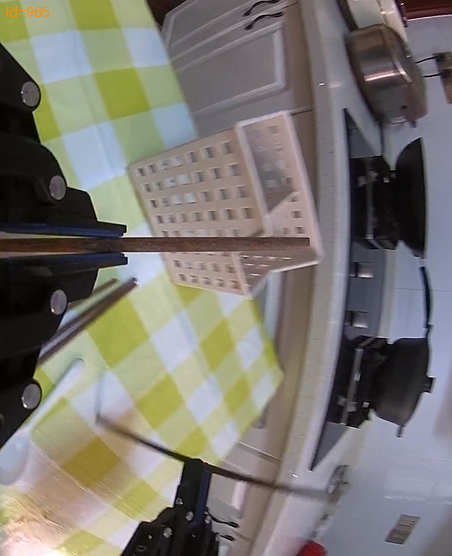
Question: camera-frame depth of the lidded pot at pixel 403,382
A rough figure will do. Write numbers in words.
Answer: Five hundred eighty-one millimetres.

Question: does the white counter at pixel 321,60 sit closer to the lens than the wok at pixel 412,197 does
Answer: Yes.

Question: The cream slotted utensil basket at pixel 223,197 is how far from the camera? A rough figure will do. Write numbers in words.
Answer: Two hundred twenty-four millimetres.

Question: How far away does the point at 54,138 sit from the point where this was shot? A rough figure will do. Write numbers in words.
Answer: Two hundred fourteen millimetres.

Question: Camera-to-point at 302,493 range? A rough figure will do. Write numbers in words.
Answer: Five hundred thirty-one millimetres.

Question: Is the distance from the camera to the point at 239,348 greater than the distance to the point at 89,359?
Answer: Yes.

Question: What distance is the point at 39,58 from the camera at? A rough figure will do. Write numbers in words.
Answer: One hundred eighty-three millimetres.

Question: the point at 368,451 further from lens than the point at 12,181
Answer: Yes.

